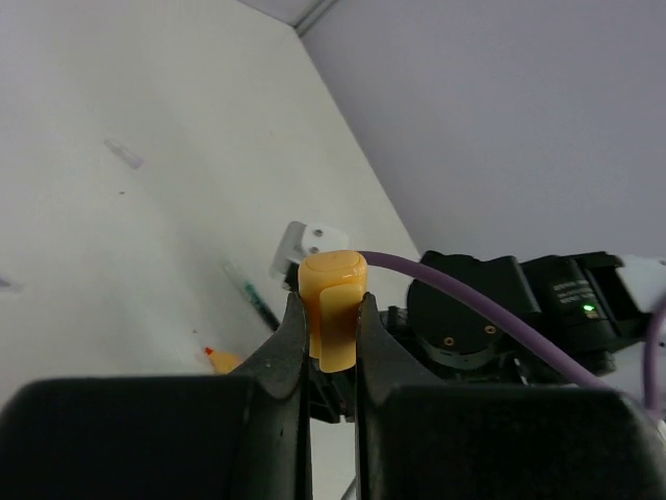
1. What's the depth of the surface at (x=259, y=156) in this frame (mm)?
550 mm
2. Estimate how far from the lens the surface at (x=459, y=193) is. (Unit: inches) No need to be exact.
33 in
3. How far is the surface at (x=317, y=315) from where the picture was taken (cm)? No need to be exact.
14 cm
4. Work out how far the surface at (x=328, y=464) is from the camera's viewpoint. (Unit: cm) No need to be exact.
40 cm
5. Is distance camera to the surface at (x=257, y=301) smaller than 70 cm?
Yep
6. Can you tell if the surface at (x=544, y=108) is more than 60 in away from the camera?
Nope
